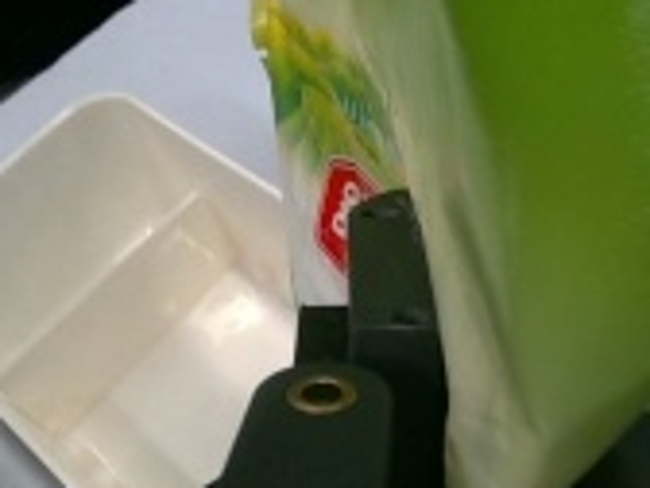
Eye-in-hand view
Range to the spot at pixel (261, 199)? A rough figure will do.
37 centimeters.
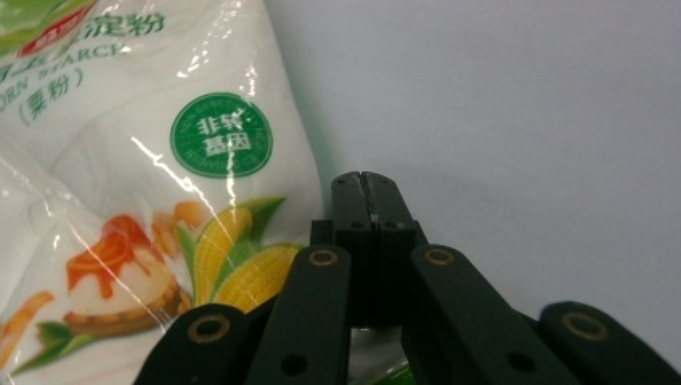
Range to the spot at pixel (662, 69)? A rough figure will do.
12 centimeters.
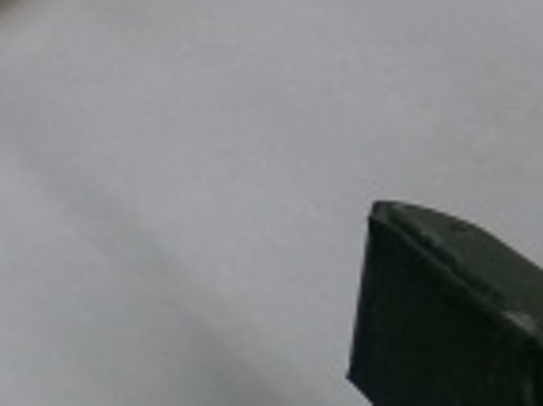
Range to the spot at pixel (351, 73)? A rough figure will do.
18 centimeters.
